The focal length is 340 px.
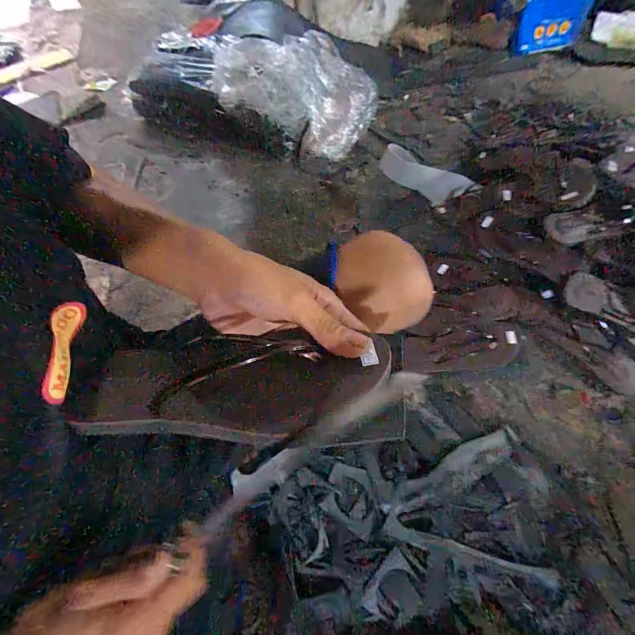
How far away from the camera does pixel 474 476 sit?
0.572 meters

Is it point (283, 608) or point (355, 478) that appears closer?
point (283, 608)

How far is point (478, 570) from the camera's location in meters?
0.510

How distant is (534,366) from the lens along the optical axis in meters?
0.640

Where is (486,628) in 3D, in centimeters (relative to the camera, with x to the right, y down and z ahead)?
(23.5, 43.2, 46.7)

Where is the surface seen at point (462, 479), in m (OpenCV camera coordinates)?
(0.246, 0.275, 0.571)

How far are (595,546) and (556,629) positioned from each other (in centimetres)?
13.9

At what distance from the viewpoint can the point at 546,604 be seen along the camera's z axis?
477 mm

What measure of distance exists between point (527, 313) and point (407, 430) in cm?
32.7

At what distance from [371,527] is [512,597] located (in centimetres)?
21.2

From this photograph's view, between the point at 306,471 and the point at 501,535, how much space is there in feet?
1.051

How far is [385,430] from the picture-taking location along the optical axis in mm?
609

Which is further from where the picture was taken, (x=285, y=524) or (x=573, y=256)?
(x=573, y=256)

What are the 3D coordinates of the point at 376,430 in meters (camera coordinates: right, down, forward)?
(0.107, 0.204, 0.610)

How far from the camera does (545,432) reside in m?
0.603

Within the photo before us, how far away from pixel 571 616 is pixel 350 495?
335 millimetres

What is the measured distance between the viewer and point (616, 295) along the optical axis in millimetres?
634

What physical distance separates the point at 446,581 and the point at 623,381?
1.597 feet

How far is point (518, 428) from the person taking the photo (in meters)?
0.605

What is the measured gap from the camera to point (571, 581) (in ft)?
1.615

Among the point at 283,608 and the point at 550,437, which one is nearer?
the point at 283,608
